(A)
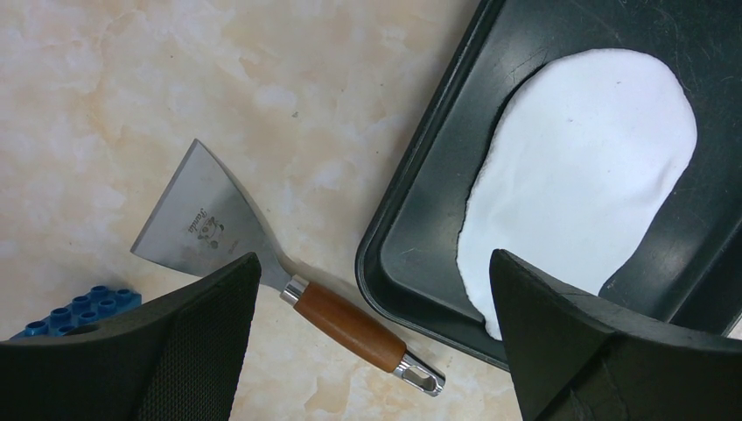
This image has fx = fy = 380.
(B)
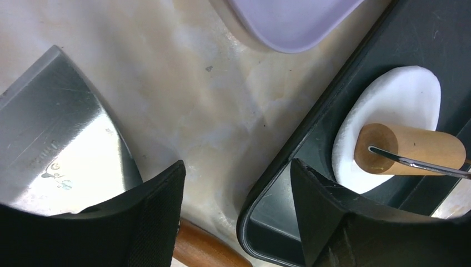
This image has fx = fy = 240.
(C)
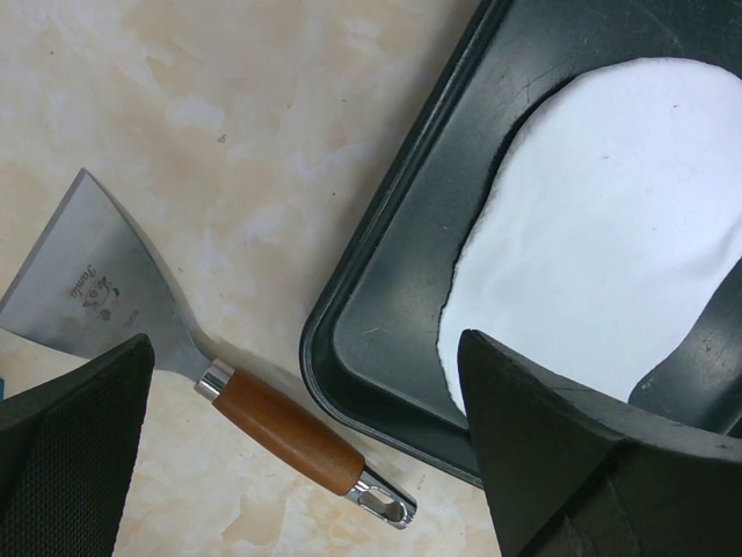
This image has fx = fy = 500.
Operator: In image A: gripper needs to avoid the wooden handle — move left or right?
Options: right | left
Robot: right
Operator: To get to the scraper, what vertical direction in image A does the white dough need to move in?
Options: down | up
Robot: down
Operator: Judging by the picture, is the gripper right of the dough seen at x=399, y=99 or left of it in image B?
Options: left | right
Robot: left
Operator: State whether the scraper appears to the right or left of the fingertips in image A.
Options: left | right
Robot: left
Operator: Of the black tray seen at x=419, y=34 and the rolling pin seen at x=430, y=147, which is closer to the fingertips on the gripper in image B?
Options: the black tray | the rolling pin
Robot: the rolling pin
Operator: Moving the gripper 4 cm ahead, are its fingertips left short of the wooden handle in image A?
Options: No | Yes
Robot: No
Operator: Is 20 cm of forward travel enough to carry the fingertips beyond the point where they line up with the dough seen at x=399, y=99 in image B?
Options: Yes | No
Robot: Yes
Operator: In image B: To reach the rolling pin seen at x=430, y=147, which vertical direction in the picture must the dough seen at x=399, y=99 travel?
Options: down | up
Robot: down
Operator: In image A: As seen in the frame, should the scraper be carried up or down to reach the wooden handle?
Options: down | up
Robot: down
